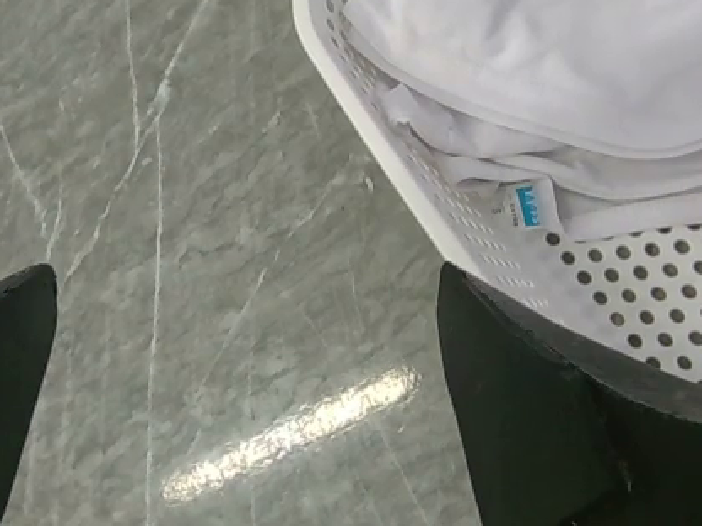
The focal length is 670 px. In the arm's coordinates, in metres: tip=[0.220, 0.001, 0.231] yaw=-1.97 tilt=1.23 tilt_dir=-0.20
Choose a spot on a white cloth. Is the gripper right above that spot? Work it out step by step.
White cloth: at (581, 24)
Spot straight below the gripper: (479, 354)
Offset right in the image ≈ 0.071 m
Offset up in the image ≈ 0.148 m
Image right, in the arm's axes = (cos(yaw), sin(yaw)) = (cos(-1.97), sin(-1.97)) = (-0.389, -0.921)
Image up, in the arm's axes = (-sin(yaw), cos(yaw)) = (0.921, -0.389)
Move = offset right × image right + offset up × image up = 0.071 × (-0.389, -0.921) + 0.148 × (0.921, -0.389) = (0.109, -0.123) m
Target = tip + move = (0.220, 0.001) + (0.109, -0.123) = (0.329, -0.122) m
Distance to move = √(0.109² + (-0.123)²) = 0.164 m
Lined up (within 0.02 m)? 0.164 ≥ 0.02, so no
